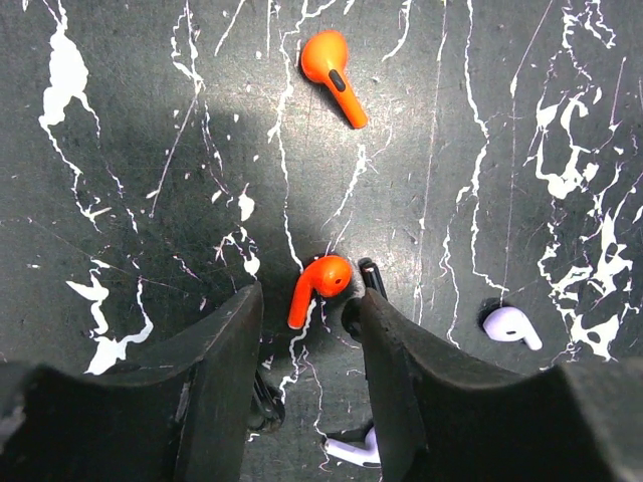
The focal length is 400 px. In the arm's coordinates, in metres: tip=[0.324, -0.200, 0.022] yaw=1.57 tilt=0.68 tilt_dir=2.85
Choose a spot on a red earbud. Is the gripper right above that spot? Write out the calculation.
Red earbud: at (327, 275)
Going straight down, the gripper lands at: (309, 293)
Offset right in the picture ≈ 0.005 m
Offset up in the picture ≈ 0.009 m
Picture right, in the arm's axes = (cos(yaw), sin(yaw)) = (cos(1.57), sin(1.57)) = (0.001, 1.000)
Picture up, in the arm's axes = (-sin(yaw), cos(yaw)) = (-1.000, 0.001)
Move = offset right × picture right + offset up × picture up = 0.005 × (0.001, 1.000) + 0.009 × (-1.000, 0.001) = (-0.009, 0.005) m
New position = tip + move = (0.324, -0.200) + (-0.009, 0.005) = (0.315, -0.195) m
Distance to move = √((-0.009)² + 0.005²) = 0.010 m
Lined up (within 0.02 m)? 0.010 < 0.02, so yes
